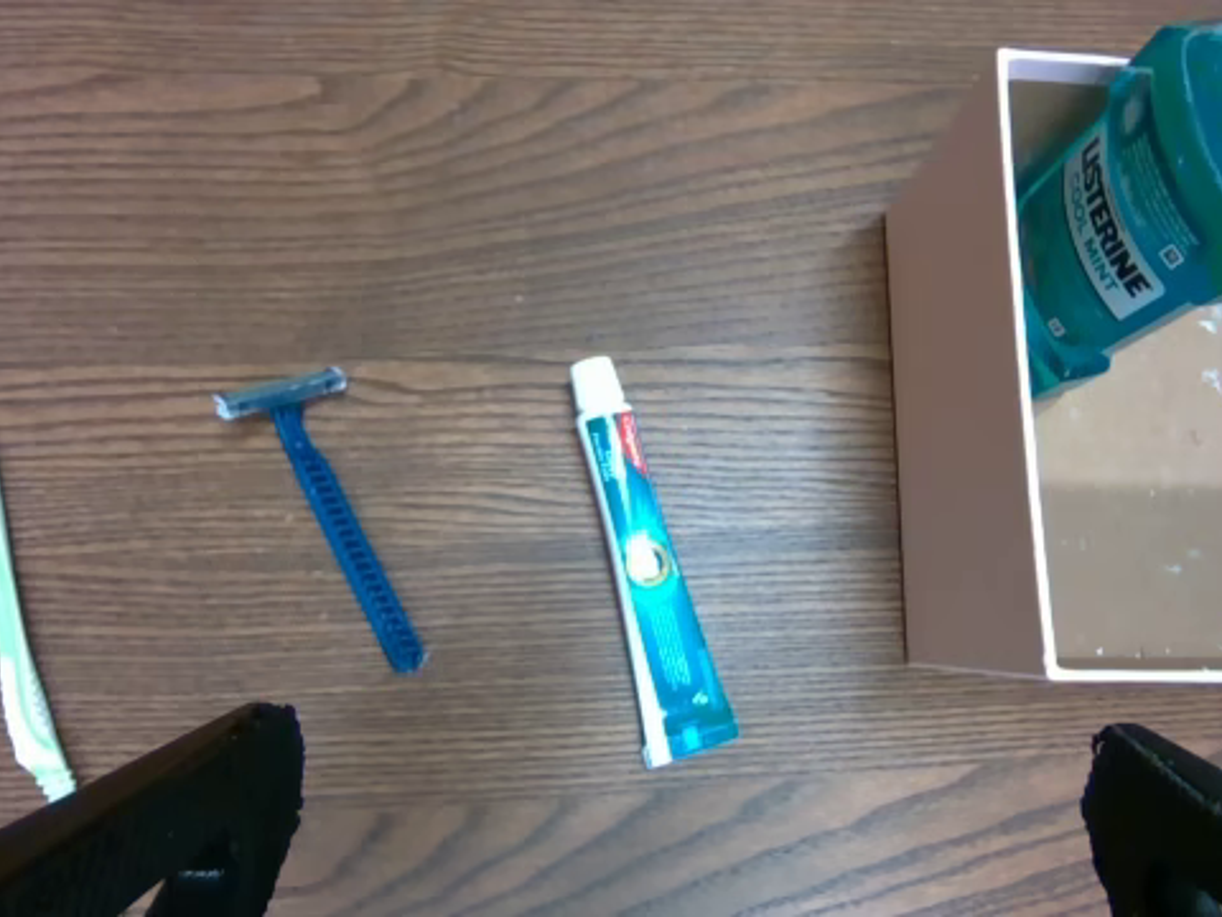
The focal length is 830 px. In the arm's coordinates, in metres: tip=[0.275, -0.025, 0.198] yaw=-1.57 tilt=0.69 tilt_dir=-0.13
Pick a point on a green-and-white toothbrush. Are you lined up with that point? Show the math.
Green-and-white toothbrush: at (39, 755)
Spot straight below the gripper: (620, 682)
Offset right in the picture: about -0.187 m
Offset up in the picture: about -0.025 m
Picture right, in the arm's axes = (cos(yaw), sin(yaw)) = (cos(-1.57), sin(-1.57)) = (0.001, -1.000)
Picture up, in the arm's axes = (-sin(yaw), cos(yaw)) = (1.000, 0.001)
Move = offset right * picture right + offset up * picture up = -0.187 * (0.001, -1.000) + (-0.025) * (1.000, 0.001) = (-0.025, 0.187) m
Goal = tip + move = (0.275, -0.025) + (-0.025, 0.187) = (0.250, 0.162) m
Distance to move = sqrt((-0.025)^2 + 0.187^2) = 0.189 m
Lined up (within 0.02 m)? 0.189 >= 0.02, so no
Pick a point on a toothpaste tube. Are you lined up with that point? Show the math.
Toothpaste tube: at (691, 724)
Spot straight below the gripper: (620, 682)
Offset right in the picture: about 0.025 m
Offset up in the picture: about -0.014 m
Picture right, in the arm's axes = (cos(yaw), sin(yaw)) = (cos(-1.57), sin(-1.57)) = (0.001, -1.000)
Picture up, in the arm's axes = (-sin(yaw), cos(yaw)) = (1.000, 0.001)
Move = offset right * picture right + offset up * picture up = 0.025 * (0.001, -1.000) + (-0.014) * (1.000, 0.001) = (-0.014, -0.025) m
Goal = tip + move = (0.275, -0.025) + (-0.014, -0.025) = (0.261, -0.050) m
Distance to move = sqrt((-0.014)^2 + (-0.025)^2) = 0.029 m
Lined up (within 0.02 m)? 0.029 >= 0.02, so no
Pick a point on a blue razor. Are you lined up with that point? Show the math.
Blue razor: at (283, 396)
Spot straight below the gripper: (620, 682)
Offset right in the picture: about -0.122 m
Offset up in the picture: about 0.096 m
Picture right, in the arm's axes = (cos(yaw), sin(yaw)) = (cos(-1.57), sin(-1.57)) = (0.001, -1.000)
Picture up, in the arm's axes = (-sin(yaw), cos(yaw)) = (1.000, 0.001)
Move = offset right * picture right + offset up * picture up = -0.122 * (0.001, -1.000) + 0.096 * (1.000, 0.001) = (0.096, 0.122) m
Goal = tip + move = (0.275, -0.025) + (0.096, 0.122) = (0.371, 0.097) m
Distance to move = sqrt(0.096^2 + 0.122^2) = 0.155 m
Lined up (within 0.02 m)? 0.155 >= 0.02, so no
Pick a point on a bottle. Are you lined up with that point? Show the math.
Bottle: at (1177, 212)
Spot straight below the gripper: (620, 682)
Offset right in the picture: about 0.142 m
Offset up in the picture: about 0.128 m
Picture right, in the arm's axes = (cos(yaw), sin(yaw)) = (cos(-1.57), sin(-1.57)) = (0.001, -1.000)
Picture up, in the arm's axes = (-sin(yaw), cos(yaw)) = (1.000, 0.001)
Move = offset right * picture right + offset up * picture up = 0.142 * (0.001, -1.000) + 0.128 * (1.000, 0.001) = (0.128, -0.142) m
Goal = tip + move = (0.275, -0.025) + (0.128, -0.142) = (0.403, -0.167) m
Distance to move = sqrt(0.128^2 + (-0.142)^2) = 0.191 m
Lined up (within 0.02 m)? 0.191 >= 0.02, so no
